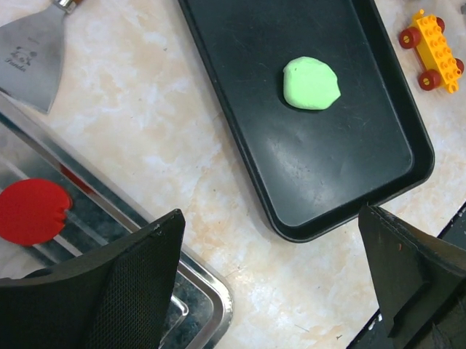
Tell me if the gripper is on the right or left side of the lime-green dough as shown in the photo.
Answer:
Left
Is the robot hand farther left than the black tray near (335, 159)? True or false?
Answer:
True
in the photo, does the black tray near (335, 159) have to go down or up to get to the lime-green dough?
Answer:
Up
